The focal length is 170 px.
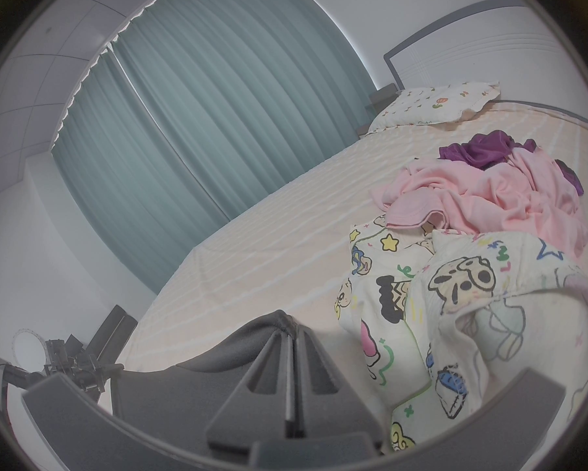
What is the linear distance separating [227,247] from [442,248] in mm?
697

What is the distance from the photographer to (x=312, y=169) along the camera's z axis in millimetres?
1008

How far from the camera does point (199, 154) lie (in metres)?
1.206

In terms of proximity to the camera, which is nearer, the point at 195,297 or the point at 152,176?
the point at 195,297

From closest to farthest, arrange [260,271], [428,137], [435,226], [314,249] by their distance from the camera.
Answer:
[435,226] → [314,249] → [260,271] → [428,137]

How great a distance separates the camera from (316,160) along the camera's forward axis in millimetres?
1353

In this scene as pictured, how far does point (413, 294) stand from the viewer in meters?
0.111

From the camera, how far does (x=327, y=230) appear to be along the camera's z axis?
34.9 cm

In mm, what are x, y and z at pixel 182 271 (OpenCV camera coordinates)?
(-638, 204, 840)

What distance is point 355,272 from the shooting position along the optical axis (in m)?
0.186

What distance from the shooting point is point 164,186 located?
4.220ft

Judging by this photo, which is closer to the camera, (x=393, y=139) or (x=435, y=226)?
(x=435, y=226)

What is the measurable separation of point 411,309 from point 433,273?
0.036 metres

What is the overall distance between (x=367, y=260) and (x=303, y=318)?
0.111 metres

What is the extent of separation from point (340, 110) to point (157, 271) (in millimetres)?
2617

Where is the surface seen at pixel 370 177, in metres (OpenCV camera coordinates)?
(0.213, -0.163, 0.439)

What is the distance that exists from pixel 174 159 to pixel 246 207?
0.786 m

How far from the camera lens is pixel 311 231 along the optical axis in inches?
15.18

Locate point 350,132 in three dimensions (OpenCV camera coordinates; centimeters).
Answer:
(48.6, -88.4, 128.8)

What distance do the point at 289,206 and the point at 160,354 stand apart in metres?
0.624

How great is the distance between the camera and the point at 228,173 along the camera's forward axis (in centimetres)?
130.8

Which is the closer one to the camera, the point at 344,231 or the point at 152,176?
the point at 344,231

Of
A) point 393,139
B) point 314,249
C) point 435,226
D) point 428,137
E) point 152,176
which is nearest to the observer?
point 435,226
